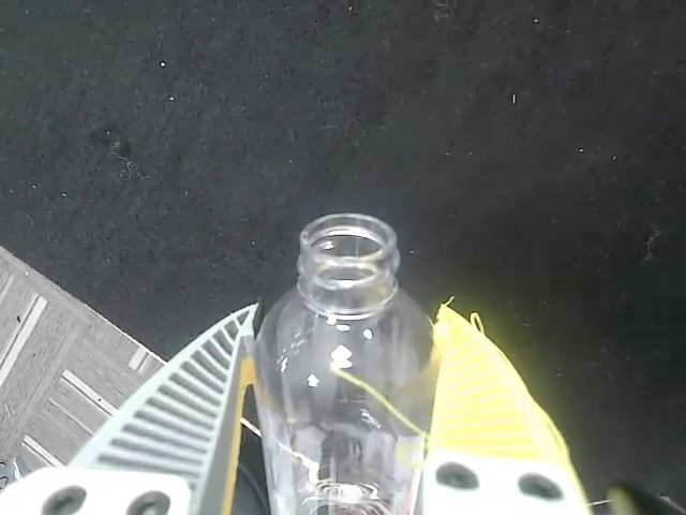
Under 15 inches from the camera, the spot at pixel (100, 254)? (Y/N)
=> Y
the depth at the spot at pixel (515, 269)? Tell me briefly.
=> Looking through the camera, the spot at pixel (515, 269) is about 8.0 inches away.
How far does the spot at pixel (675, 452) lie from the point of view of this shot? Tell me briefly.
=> The distance between the lens and the spot at pixel (675, 452) is 7.6 inches.
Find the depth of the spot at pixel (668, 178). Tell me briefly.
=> Measured from the camera, the spot at pixel (668, 178) is 7.2 inches away.
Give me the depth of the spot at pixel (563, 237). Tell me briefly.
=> The range from the camera to the spot at pixel (563, 237) is 7.7 inches.
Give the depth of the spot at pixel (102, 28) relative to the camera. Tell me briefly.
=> The z-distance from the camera to the spot at pixel (102, 28) is 7.8 inches.
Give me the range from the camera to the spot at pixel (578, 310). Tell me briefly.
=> The camera sees the spot at pixel (578, 310) at a depth of 7.8 inches.
